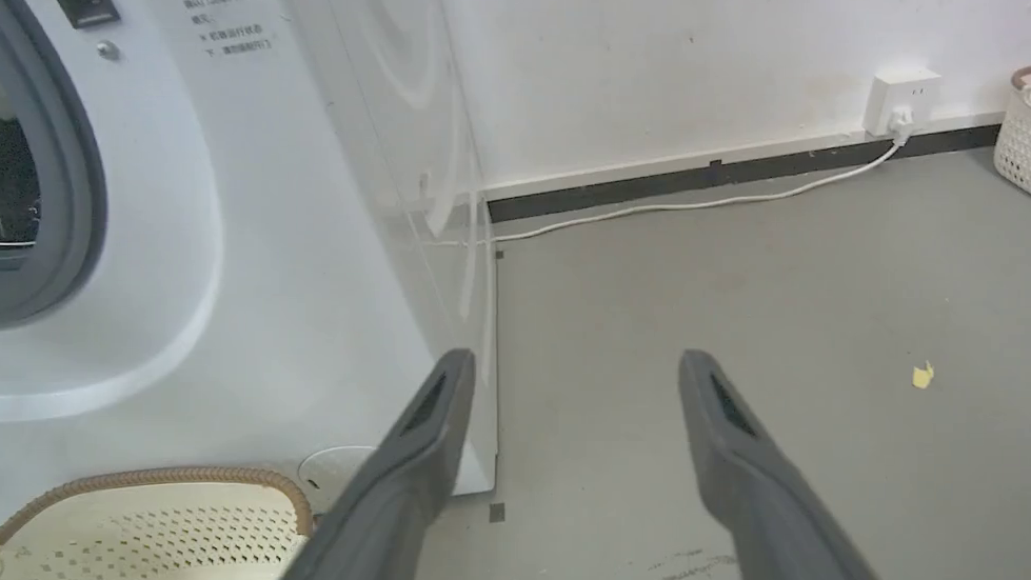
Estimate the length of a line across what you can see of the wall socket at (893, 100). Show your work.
True size ≈ 10.4 cm
Edge pixels: (870, 94), (932, 110)
Apparent size = √((932 - 870)² + (110 - 94)²) = 64 px
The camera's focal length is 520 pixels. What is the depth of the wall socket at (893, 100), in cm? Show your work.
Distance = focal length · true size / apparent size = 520 · 10.4 / 64 = 84.5 cm
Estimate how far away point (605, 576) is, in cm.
48.3
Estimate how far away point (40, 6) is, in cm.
22.1
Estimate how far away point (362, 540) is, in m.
0.068
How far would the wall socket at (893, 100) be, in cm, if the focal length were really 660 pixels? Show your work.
Distance = focal length · true size / apparent size = 660 · 10.4 / 64 = 107.2 cm
